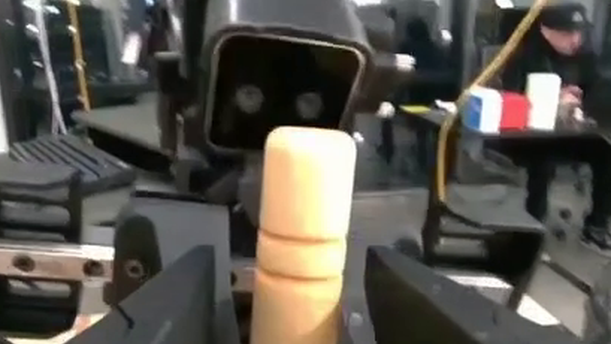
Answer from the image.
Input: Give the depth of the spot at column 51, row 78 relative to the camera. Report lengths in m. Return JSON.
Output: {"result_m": 3.14}
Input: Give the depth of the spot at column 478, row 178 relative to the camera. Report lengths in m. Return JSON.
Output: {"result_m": 3.58}
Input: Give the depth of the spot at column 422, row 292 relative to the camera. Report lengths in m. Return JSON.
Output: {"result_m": 0.08}
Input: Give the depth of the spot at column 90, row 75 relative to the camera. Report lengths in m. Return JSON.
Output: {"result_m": 3.22}
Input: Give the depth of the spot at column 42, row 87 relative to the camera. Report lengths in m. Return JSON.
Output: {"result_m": 3.17}
